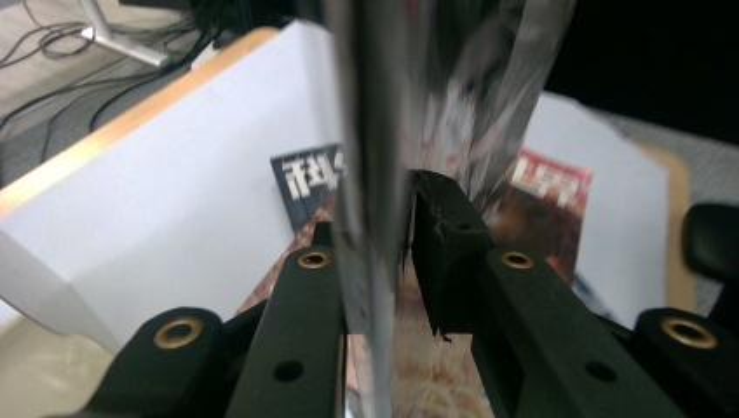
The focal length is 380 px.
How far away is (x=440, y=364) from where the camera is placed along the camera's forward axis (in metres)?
0.221

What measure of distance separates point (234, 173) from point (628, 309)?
0.349 m

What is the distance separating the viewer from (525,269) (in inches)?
2.58

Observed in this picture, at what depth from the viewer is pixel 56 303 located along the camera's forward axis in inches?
7.31

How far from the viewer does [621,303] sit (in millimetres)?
285

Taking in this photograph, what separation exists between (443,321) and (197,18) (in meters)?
2.062

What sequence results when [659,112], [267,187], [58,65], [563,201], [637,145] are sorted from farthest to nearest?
[58,65]
[659,112]
[637,145]
[267,187]
[563,201]

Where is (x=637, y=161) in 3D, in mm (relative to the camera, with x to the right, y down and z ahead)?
(279, -49, 387)

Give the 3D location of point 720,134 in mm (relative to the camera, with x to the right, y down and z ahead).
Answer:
(966, -200, 1025)

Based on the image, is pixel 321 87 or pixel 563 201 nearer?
pixel 563 201

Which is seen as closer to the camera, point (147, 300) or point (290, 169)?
point (147, 300)

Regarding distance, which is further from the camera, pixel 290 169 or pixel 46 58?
pixel 46 58

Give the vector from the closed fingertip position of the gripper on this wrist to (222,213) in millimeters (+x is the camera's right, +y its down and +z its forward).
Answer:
(-136, -2, 213)

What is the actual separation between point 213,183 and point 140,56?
1670 millimetres

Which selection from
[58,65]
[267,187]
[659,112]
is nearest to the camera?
[267,187]

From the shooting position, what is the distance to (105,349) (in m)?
0.239

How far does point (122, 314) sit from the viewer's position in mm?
266

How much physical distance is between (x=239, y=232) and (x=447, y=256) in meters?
0.267

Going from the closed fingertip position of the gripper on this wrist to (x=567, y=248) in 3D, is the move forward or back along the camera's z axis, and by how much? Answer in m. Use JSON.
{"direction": "forward", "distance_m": 0.168}

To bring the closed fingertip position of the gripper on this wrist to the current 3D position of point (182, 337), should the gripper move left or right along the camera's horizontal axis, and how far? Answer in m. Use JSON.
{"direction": "left", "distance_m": 0.038}

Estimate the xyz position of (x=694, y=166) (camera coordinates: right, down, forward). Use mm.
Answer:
(1246, -159, 1424)

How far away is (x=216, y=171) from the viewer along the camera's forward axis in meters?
0.357

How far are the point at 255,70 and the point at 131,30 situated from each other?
179.2 centimetres

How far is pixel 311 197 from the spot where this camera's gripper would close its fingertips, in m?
0.204

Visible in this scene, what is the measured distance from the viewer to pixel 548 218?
0.299 meters

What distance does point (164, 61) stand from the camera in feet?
5.314

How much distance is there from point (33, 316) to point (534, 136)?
1.378ft
